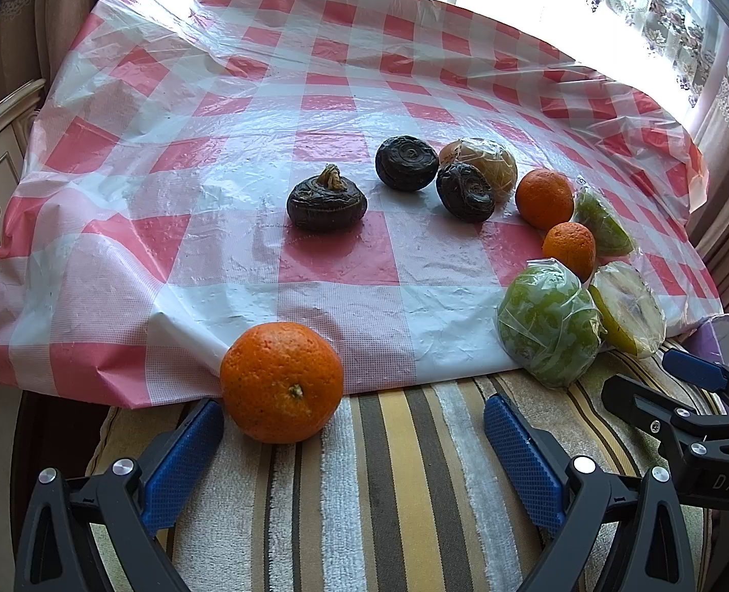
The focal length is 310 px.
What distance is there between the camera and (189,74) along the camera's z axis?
0.252m

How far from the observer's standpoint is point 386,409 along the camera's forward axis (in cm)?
11.1

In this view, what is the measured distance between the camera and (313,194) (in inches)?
5.92

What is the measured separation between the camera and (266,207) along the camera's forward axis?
17.0 cm

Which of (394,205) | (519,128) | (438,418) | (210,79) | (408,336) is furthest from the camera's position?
(519,128)

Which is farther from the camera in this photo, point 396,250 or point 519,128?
point 519,128

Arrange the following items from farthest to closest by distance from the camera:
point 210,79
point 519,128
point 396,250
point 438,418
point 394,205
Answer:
point 519,128, point 210,79, point 394,205, point 396,250, point 438,418

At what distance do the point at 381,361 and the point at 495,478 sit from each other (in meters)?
0.065

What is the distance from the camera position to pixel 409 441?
0.103 meters

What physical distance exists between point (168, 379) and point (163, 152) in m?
0.211

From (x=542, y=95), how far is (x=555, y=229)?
21.92 inches

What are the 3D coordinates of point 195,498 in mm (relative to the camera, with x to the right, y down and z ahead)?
(-56, 67, 77)

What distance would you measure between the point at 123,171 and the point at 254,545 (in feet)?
0.865

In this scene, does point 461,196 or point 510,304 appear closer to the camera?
point 510,304

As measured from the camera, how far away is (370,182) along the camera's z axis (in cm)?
19.8

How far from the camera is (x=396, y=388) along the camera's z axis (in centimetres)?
11.8

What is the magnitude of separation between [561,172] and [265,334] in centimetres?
35.4

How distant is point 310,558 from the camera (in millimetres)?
69

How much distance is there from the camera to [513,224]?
7.74 inches

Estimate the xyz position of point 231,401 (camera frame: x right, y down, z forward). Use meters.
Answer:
(-0.040, 0.032, 0.086)

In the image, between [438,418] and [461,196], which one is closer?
[438,418]

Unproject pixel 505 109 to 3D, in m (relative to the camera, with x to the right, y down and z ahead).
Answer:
(0.230, -0.305, 0.410)

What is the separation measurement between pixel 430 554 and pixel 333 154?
9.40 inches
